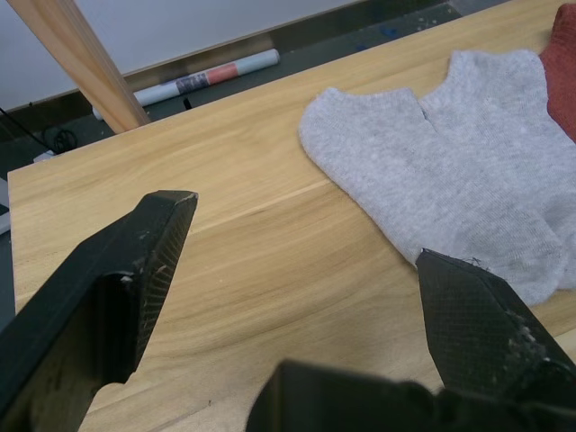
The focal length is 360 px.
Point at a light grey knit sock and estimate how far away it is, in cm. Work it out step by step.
Location: (423, 188)
Opposite edges: (329, 89), (536, 302)
Apparent size = √((536 − 329)² + (302 − 89)²) = 297 px
Physical size ≈ 18.4 cm
Distance = focal length × physical size ÷ apparent size = 360 × 18.4 ÷ 297 = 22.3 cm
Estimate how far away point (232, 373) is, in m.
0.184
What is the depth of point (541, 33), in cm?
26.7
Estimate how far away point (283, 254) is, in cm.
21.5
